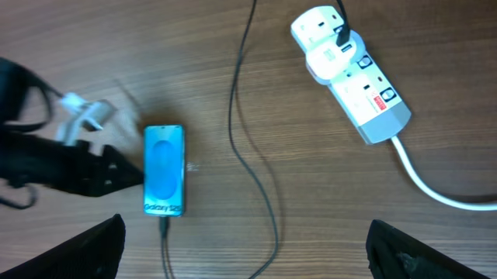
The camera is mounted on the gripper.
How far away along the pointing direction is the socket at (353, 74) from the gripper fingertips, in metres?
Roughly 0.272 metres.
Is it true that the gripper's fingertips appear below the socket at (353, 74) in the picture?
Yes.
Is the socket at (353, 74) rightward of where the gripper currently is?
Yes.
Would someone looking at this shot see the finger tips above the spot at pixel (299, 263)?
Yes.
